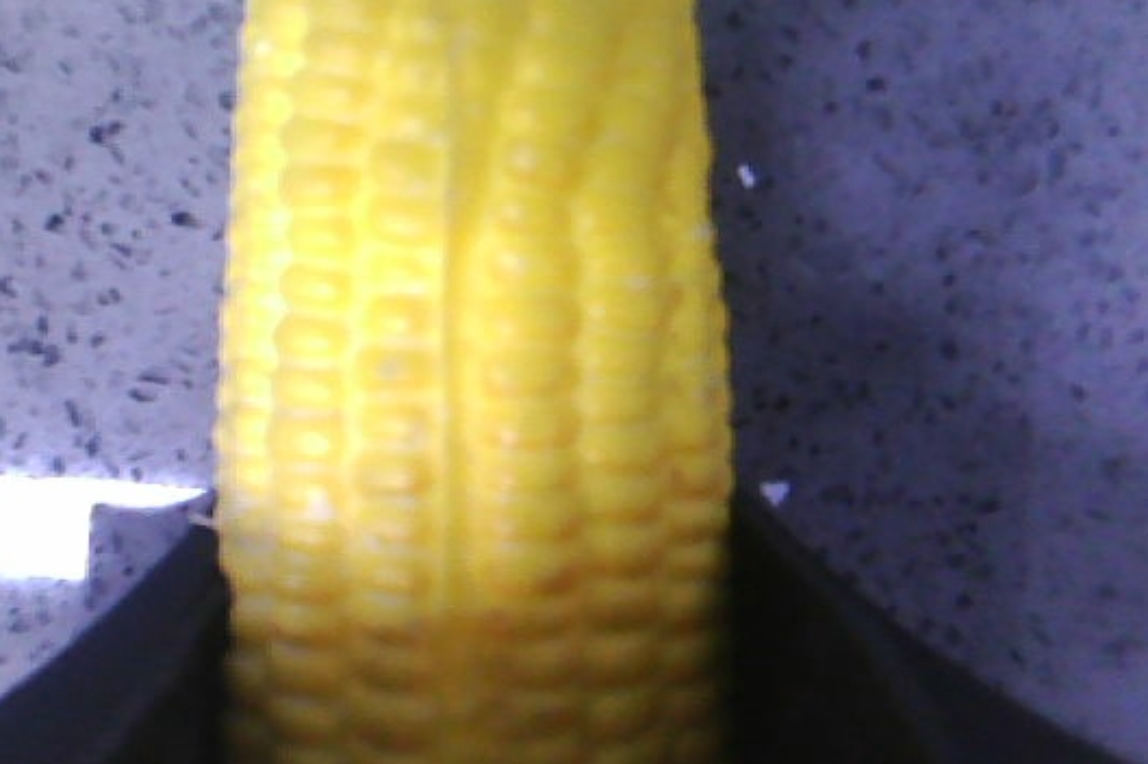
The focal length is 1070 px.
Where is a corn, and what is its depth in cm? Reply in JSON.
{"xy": [474, 443], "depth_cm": 8.5}
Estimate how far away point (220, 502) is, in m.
0.094
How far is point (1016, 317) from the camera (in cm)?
13.2
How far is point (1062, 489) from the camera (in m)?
0.132
